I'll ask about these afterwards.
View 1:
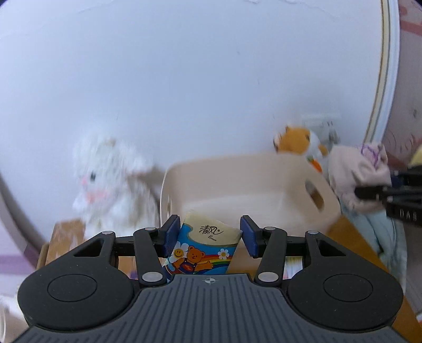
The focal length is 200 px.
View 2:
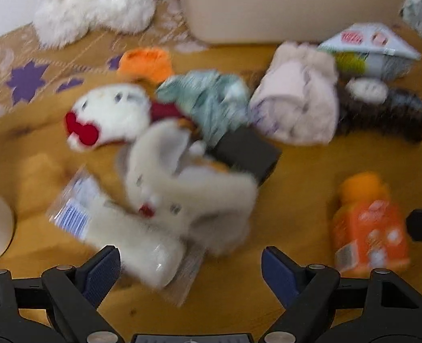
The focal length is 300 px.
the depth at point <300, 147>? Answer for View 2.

Approx. 0.274 m

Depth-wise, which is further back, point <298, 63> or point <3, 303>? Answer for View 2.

Point <298, 63>

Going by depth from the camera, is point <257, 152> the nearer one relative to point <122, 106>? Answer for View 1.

No

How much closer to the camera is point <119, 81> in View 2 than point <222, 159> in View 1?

0.085 m

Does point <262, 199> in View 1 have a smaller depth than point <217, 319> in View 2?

No

